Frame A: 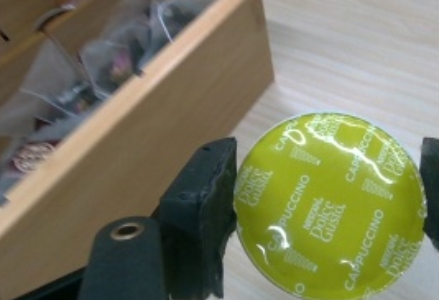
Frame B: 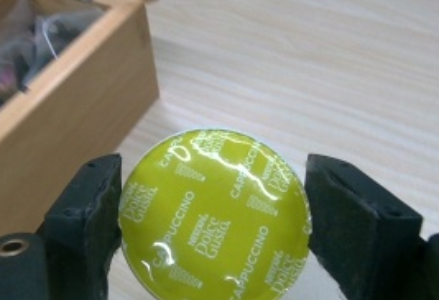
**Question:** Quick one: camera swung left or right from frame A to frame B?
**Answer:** Right

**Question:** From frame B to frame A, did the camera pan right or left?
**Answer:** Left

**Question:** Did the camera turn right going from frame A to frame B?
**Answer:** Yes

